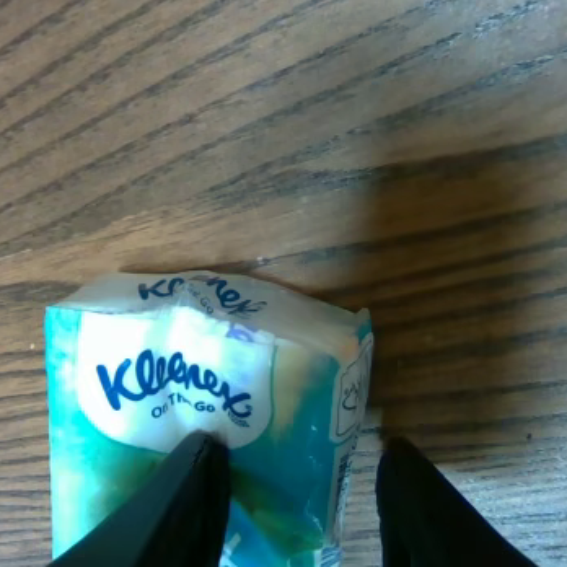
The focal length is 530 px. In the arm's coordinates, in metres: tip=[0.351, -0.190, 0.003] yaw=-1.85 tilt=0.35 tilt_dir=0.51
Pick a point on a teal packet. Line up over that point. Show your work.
Teal packet: at (189, 352)
Where the gripper would land: (289, 462)
Gap right in the image ≈ -0.014 m
Gap up in the image ≈ 0.023 m
Image right, in the arm's axes = (cos(yaw), sin(yaw)) = (cos(-1.85), sin(-1.85)) = (-0.276, -0.961)
Image up, in the arm's axes = (-sin(yaw), cos(yaw)) = (0.961, -0.276)
Move = gap right × image right + gap up × image up = -0.014 × (-0.276, -0.961) + 0.023 × (0.961, -0.276) = (0.026, 0.007) m
Target = tip + move = (0.351, -0.190) + (0.026, 0.007) = (0.377, -0.183) m
Length of the move = √(0.026² + 0.007²) = 0.027 m
Lined up already (within 0.02 m)? 0.027 ≥ 0.02, so no
